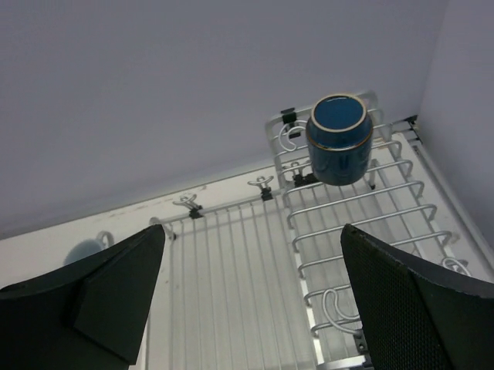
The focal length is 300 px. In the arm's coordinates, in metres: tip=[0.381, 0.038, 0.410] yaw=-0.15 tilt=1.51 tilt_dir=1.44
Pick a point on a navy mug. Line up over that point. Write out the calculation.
Navy mug: at (340, 127)
Spot straight below the gripper: (322, 350)
Gap right in the image ≈ 0.062 m
Gap up in the image ≈ 0.134 m
Image right, in the arm's axes = (cos(yaw), sin(yaw)) = (cos(-0.15), sin(-0.15)) = (0.989, -0.149)
Image up, in the arm's axes = (-sin(yaw), cos(yaw)) = (0.149, 0.989)
Move = gap right × image right + gap up × image up = 0.062 × (0.989, -0.149) + 0.134 × (0.149, 0.989) = (0.081, 0.123) m
New position = tip + move = (0.381, 0.038) + (0.081, 0.123) = (0.462, 0.161) m
Length of the move = √(0.081² + 0.123²) = 0.147 m
Lined up before moving (within 0.02 m)? 0.147 ≥ 0.02, so no
